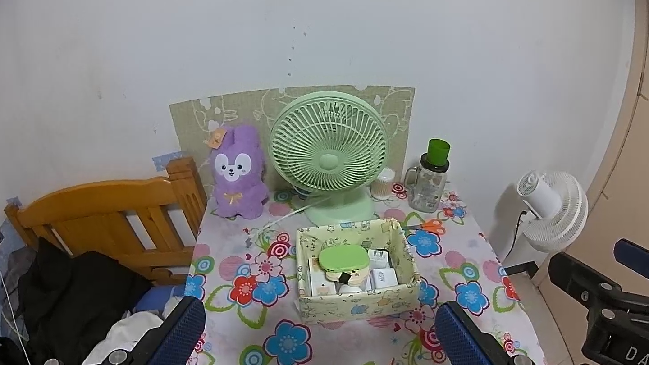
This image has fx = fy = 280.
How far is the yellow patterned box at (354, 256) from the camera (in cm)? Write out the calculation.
Actual size: about 17.6 cm
Edges: (351, 222), (362, 318)
Size in pixels = sqrt((362 - 351)^2 + (318 - 222)^2) = 97 px
Depth = focal length * actual size / size in pixels = 280 * 17.6 / 97 = 50.8 cm
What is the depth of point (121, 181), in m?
0.632
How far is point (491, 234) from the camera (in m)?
1.022
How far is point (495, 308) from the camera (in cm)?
46.1
